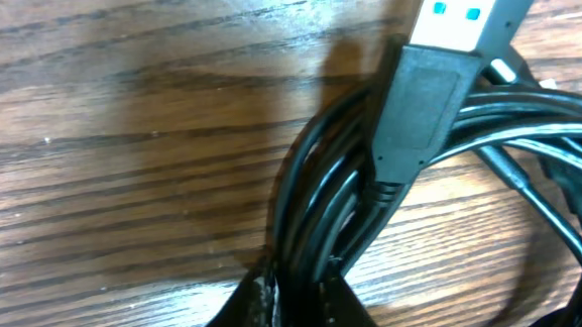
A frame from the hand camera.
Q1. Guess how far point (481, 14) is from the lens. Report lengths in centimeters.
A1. About 6 cm

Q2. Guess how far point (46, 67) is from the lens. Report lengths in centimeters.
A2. About 7 cm

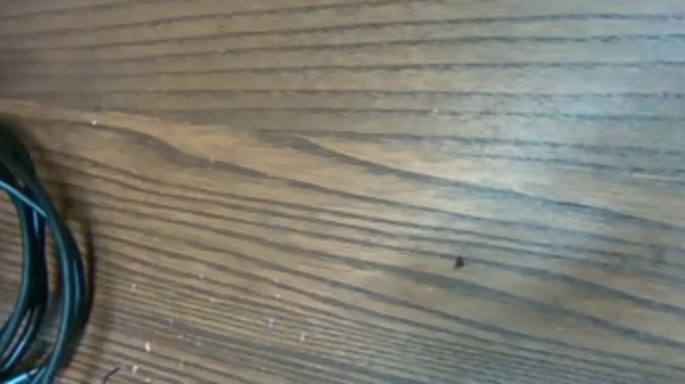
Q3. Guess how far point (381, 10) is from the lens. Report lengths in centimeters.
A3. About 21 cm

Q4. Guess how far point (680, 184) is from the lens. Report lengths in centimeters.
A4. About 17 cm

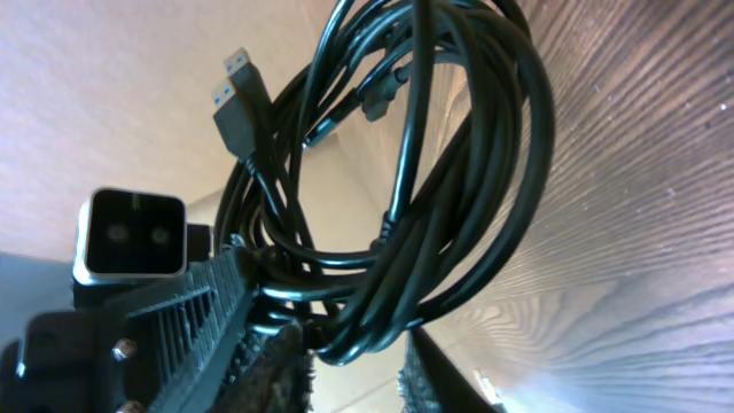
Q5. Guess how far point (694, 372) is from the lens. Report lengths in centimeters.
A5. About 19 cm

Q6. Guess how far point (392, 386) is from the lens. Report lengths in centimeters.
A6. About 86 cm

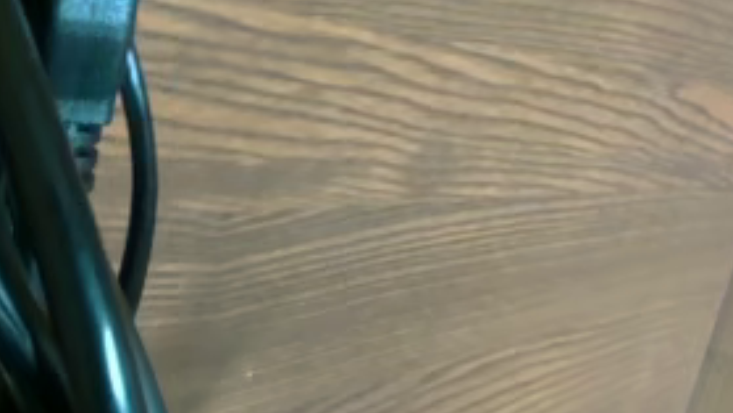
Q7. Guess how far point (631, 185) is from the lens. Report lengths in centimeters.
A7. About 60 cm

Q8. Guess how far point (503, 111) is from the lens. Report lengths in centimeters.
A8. About 44 cm

